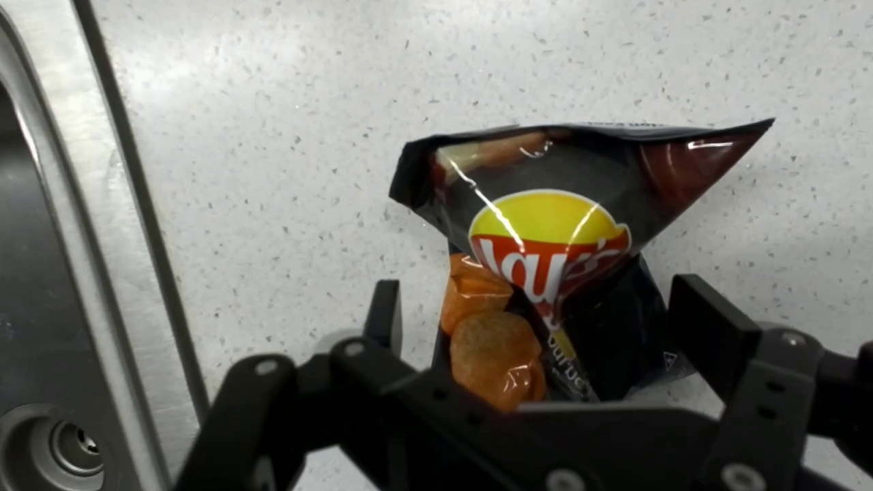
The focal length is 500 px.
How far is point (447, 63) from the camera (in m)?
0.22
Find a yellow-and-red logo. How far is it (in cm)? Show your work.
Pixel: (547, 237)
Edge pixels: (501, 198), (591, 279)
Apparent span = √((591 - 501)² + (279 - 198)²) = 121 px
True span ≈ 4.0 cm
Depth = focal length × true span / apparent span = 500 × 4.0 / 121 = 16.5 cm
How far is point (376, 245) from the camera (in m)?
0.23
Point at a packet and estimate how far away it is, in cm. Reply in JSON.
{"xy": [550, 198], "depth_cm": 15.5}
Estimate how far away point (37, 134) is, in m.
0.23
